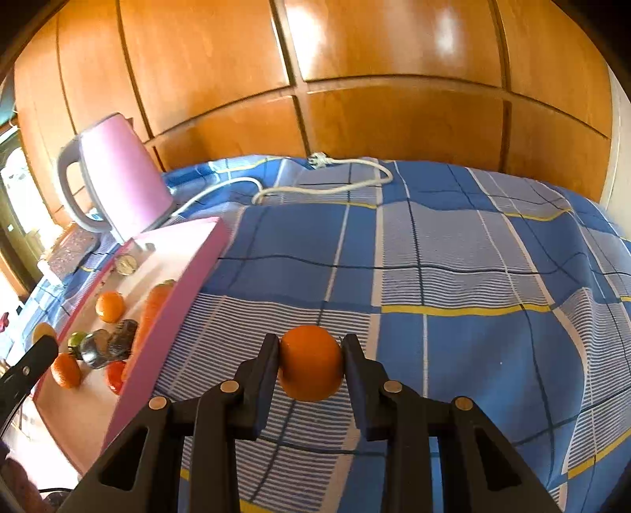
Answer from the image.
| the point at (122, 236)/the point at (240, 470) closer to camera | point at (240, 470) |
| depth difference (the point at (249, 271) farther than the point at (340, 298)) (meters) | 0.041 |
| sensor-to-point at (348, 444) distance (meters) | 0.111 |
